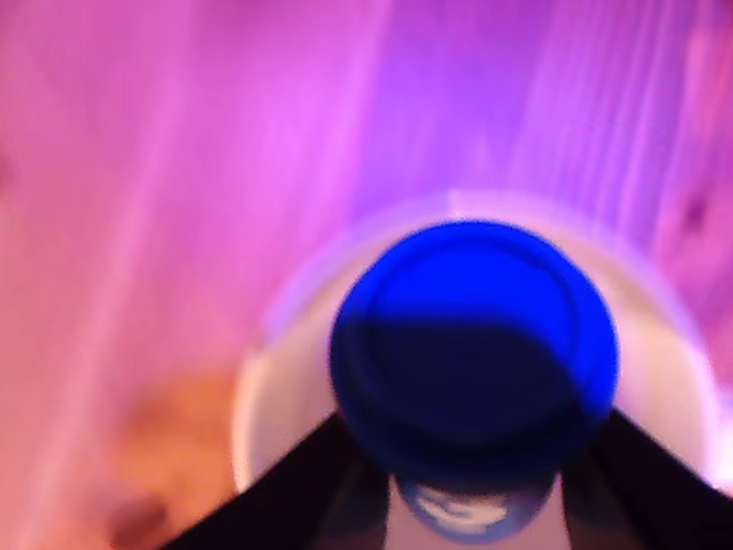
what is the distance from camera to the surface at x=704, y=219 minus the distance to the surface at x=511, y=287 It's 14.2 cm farther away.
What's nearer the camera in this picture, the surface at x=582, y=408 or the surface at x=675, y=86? The surface at x=582, y=408, I think.
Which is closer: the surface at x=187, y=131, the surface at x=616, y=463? The surface at x=616, y=463 is closer to the camera.
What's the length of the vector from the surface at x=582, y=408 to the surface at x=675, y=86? About 17.6 cm.
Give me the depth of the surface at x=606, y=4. 23.2 cm, roughly.
